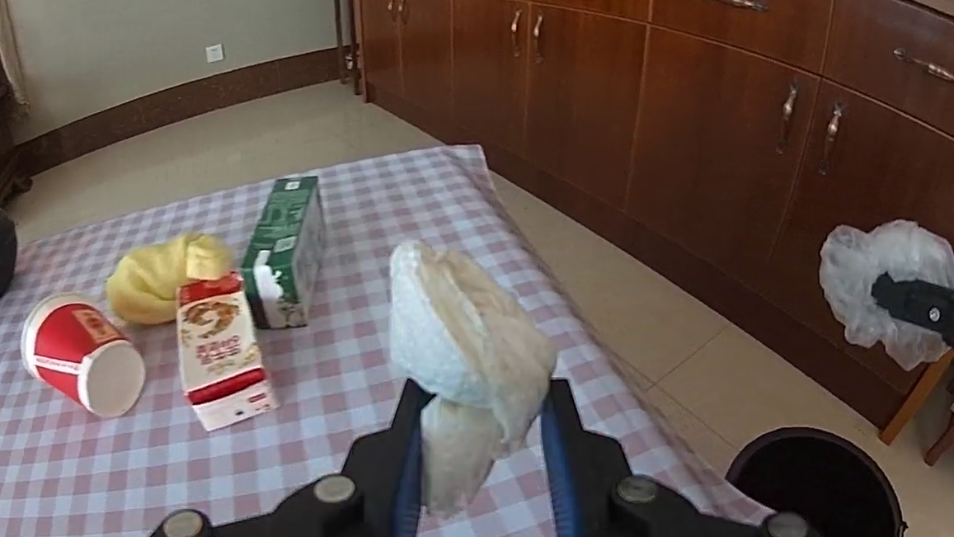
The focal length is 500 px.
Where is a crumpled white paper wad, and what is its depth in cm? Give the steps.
Location: (466, 323)
Opposite edges: (415, 381), (555, 349)
Span in the image = √((555 − 415)² + (381 − 349)²) = 144 px
Actual span ≈ 3.3 cm
Distance = focal length × actual span / span in the image = 500 × 3.3 / 144 = 11.5 cm
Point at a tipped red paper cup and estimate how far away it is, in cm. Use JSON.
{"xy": [78, 352], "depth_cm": 23.3}
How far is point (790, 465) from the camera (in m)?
0.511
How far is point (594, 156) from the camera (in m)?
1.185
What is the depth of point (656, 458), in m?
0.244
